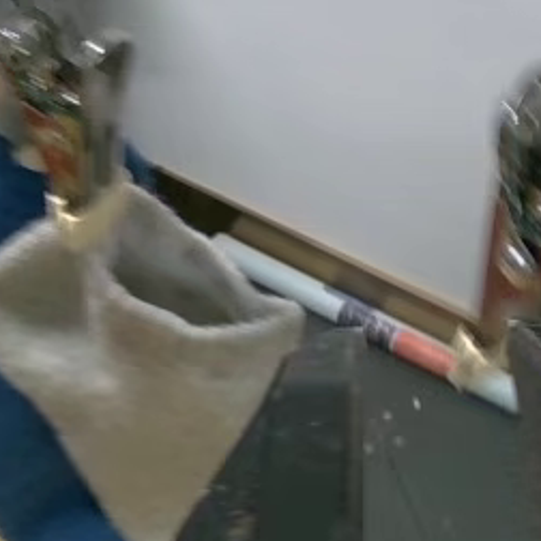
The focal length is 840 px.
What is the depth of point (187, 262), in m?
0.241
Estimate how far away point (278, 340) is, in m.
0.249
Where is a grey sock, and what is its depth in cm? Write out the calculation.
Location: (144, 348)
Endpoints: (58, 433), (204, 239)
Apparent size = sqrt((204 - 58)^2 + (433 - 239)^2) = 243 px
Physical size: about 7.1 cm
Depth = focal length * physical size / apparent size = 840 * 7.1 / 243 = 24.5 cm
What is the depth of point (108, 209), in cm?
21.1
